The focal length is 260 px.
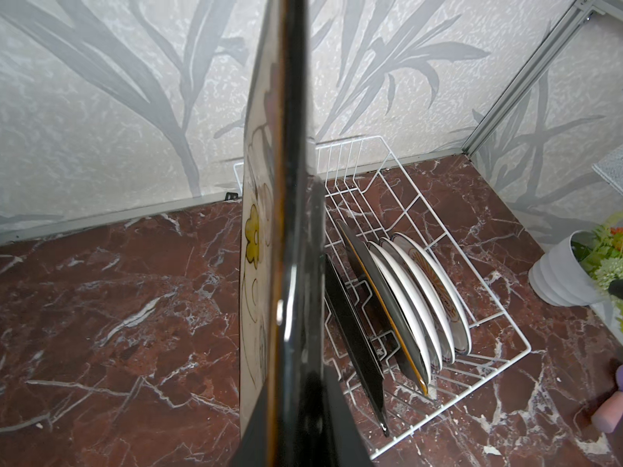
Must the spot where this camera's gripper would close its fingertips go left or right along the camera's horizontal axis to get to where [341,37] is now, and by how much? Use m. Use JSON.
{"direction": "right", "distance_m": 0.053}

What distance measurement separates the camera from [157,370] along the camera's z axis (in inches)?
15.39

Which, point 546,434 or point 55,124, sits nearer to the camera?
point 55,124

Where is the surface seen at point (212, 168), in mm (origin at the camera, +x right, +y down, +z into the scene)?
(-207, -127, 543)

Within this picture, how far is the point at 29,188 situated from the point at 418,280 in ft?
2.062

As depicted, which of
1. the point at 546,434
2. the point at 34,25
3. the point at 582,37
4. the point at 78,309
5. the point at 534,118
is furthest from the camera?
the point at 534,118

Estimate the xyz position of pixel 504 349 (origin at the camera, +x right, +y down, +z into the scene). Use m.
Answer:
(0.369, 0.208, 0.514)

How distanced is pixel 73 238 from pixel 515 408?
32.96 inches

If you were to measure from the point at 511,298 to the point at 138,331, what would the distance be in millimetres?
725

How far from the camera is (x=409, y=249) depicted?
0.392 m

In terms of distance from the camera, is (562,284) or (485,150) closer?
(562,284)

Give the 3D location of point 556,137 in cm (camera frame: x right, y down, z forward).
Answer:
(59.4, -21.9, 65.4)

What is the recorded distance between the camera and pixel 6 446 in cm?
32.5

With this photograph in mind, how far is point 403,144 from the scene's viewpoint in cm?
73.2

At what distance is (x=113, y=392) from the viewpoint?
369 mm

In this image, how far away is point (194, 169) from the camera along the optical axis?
1.720ft

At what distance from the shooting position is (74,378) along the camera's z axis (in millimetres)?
370

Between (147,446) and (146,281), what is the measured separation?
23.0cm

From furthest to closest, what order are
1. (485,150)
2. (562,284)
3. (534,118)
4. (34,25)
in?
(485,150), (534,118), (562,284), (34,25)

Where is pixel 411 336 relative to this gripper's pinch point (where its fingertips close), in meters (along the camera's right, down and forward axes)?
(0.113, 0.055, 0.198)

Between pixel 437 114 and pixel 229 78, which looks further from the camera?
pixel 437 114

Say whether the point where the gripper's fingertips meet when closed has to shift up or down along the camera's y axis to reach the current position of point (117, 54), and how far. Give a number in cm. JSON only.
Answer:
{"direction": "up", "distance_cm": 27.1}

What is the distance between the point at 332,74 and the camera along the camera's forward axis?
0.483 meters

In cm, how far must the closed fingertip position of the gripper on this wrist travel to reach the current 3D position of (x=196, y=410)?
37.6

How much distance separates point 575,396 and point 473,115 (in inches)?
25.22

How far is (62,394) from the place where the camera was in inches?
14.15

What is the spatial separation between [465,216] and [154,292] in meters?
0.709
